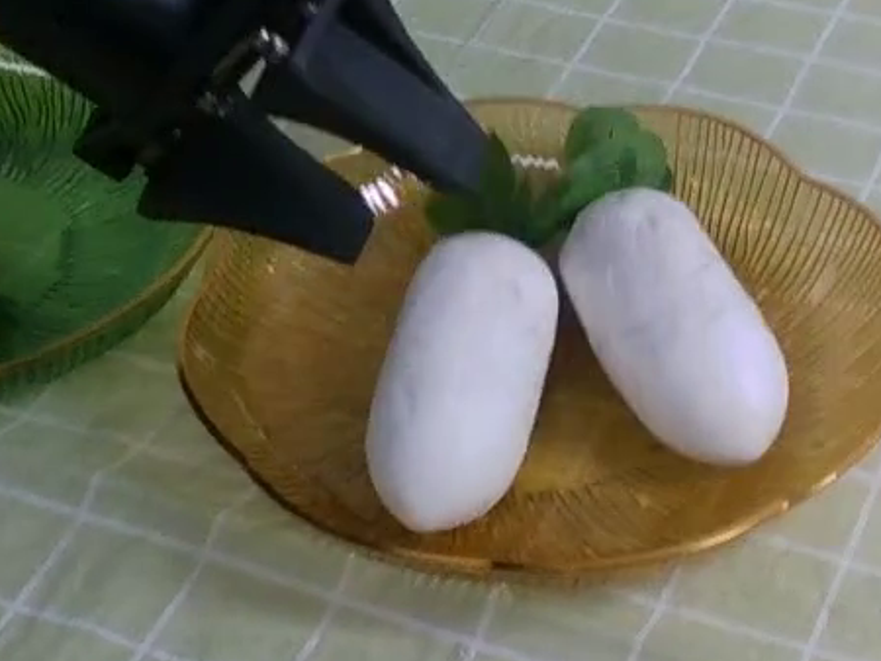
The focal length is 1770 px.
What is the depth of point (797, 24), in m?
0.791
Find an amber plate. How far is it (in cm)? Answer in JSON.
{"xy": [617, 509], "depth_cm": 58.4}
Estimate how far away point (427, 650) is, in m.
0.549
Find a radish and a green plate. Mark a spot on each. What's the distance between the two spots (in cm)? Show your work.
Radish: at (660, 304), depth ≈ 58.2 cm
Green plate: at (87, 264), depth ≈ 68.8 cm
Gap in the image plane ≈ 21.4 cm
Depth gap = 68.8 − 58.2 = 10.6 cm
Total distance = √(gap in the image plane² + depth gap²) = √(21.4² + 10.6²) = 23.9 cm
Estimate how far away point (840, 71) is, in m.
0.765
